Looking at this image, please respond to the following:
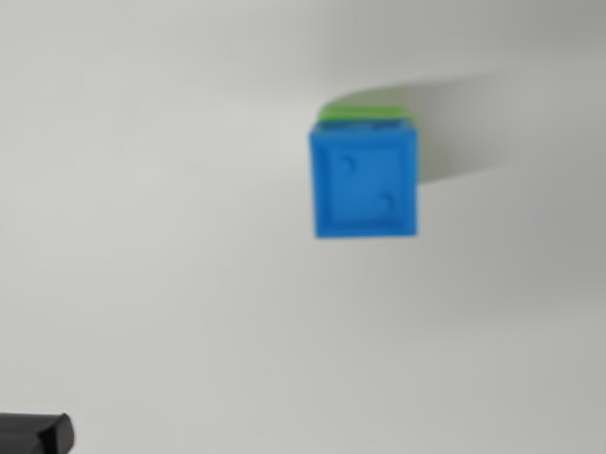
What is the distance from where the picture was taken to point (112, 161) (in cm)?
45.3

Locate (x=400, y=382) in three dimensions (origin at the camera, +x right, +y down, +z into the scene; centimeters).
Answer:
(7.0, 11.1, 47.1)

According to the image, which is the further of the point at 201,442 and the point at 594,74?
the point at 201,442

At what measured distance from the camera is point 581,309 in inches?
17.57

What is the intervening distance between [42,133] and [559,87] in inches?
13.03

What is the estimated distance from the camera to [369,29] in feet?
1.368

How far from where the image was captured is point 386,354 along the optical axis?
18.40 inches

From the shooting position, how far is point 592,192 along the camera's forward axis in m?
0.428

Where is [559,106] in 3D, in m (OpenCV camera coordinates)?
(0.162, -0.076, 0.417)

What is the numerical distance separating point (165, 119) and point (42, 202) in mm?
102

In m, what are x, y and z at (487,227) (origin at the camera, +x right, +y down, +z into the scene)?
(0.123, 0.000, 0.440)

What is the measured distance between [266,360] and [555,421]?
213mm

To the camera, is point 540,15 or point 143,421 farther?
point 143,421

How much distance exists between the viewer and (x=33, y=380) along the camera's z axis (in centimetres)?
49.7

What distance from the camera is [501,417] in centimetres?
47.0

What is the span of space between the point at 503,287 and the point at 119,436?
30.1 cm

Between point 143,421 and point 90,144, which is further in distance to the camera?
point 143,421

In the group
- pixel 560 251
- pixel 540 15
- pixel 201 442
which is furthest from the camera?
pixel 201 442

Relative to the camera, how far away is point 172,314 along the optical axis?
0.475 m

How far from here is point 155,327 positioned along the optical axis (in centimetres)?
47.9

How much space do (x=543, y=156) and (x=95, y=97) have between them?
11.37 inches

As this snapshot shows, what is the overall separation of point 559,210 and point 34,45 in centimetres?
35.0

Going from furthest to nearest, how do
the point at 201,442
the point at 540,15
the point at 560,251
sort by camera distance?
the point at 201,442 > the point at 560,251 > the point at 540,15
